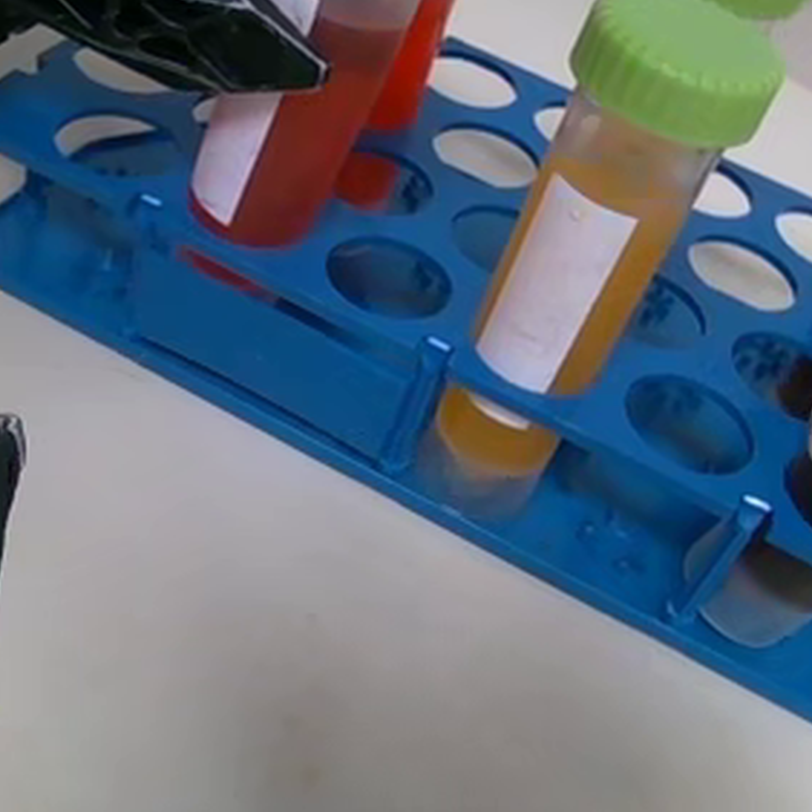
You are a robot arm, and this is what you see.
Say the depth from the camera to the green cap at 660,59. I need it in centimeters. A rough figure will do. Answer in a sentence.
Along the camera's viewing axis, the green cap at 660,59 is 18 cm out.
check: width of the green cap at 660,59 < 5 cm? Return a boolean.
True
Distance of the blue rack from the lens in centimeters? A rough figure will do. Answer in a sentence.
The blue rack appears at a camera distance of 24 cm.
